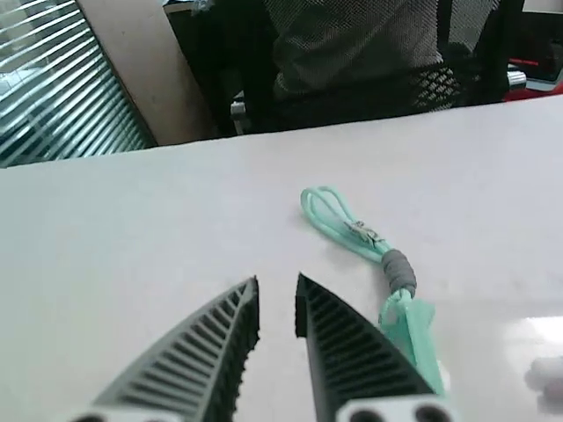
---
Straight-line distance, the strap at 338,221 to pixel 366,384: 243 millimeters.
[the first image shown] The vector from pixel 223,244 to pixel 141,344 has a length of 98 millimeters.
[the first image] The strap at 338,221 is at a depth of 326 millimeters.
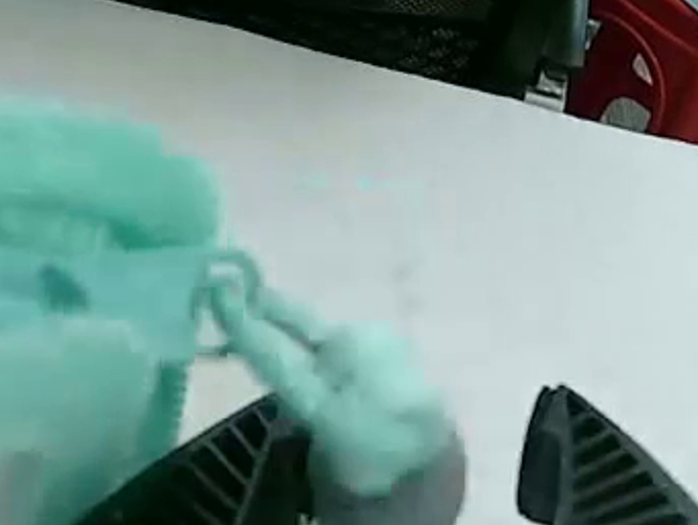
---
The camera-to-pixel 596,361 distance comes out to 340 millimeters.
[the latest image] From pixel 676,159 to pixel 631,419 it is 152 millimeters.
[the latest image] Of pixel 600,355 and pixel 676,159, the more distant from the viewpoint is pixel 676,159.
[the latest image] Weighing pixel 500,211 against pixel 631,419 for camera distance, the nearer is pixel 631,419.
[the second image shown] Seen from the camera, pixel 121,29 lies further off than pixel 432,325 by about 69 millimeters.
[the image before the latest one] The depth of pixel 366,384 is 86 millimeters.
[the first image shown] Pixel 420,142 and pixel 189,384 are 363 millimeters apart.
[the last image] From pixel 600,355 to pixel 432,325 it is 65 millimeters.
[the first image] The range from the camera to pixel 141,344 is 265 millimeters.
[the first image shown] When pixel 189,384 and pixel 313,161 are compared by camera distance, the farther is pixel 313,161.
